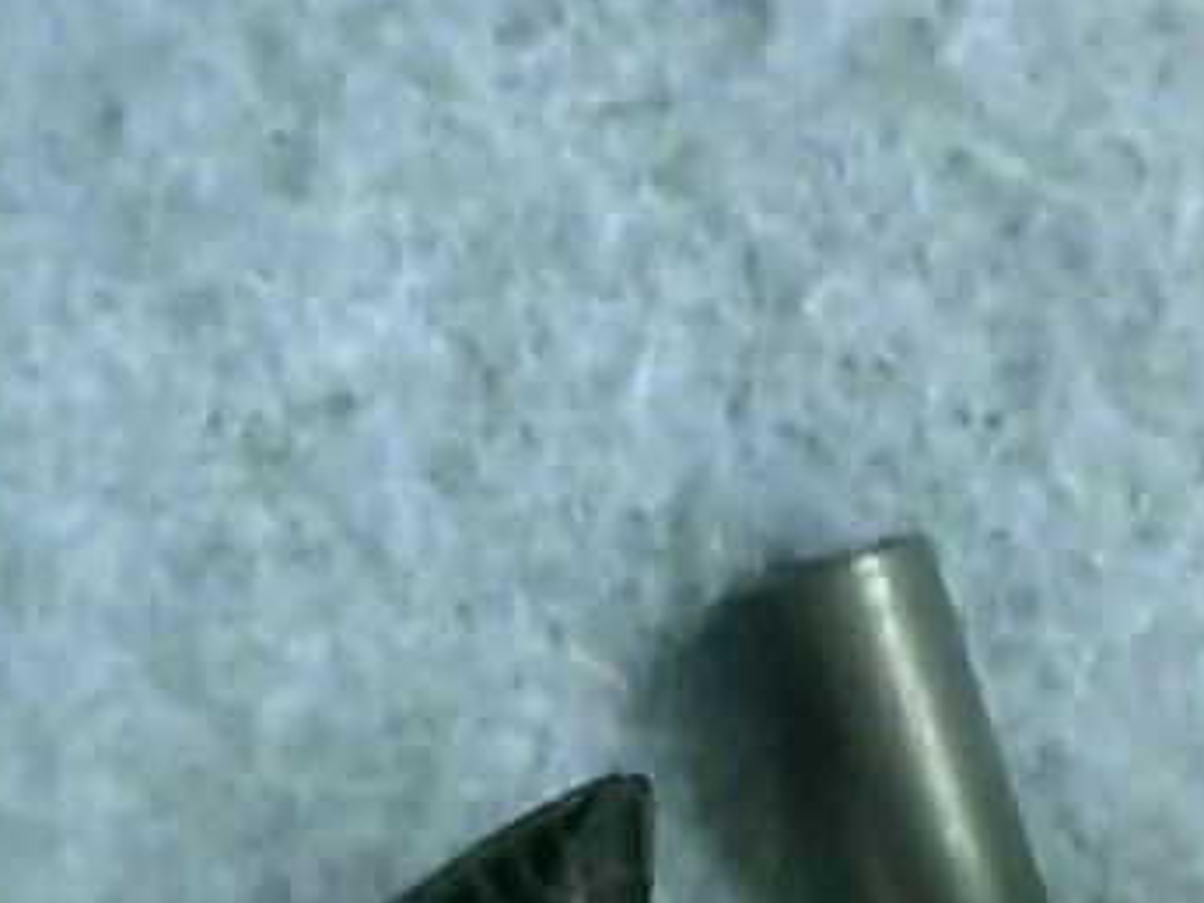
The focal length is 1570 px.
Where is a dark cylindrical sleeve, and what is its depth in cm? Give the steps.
Location: (897, 771)
Opposite edges: (796, 804), (995, 738)
Apparent size = √((995 − 796)² + (804 − 738)²) = 210 px
Real size ≈ 1.6 cm
Depth = focal length × real size ÷ apparent size = 1570 × 1.6 ÷ 210 = 12.0 cm
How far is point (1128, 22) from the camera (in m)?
0.136
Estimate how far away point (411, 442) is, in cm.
13.3
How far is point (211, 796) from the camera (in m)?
0.132
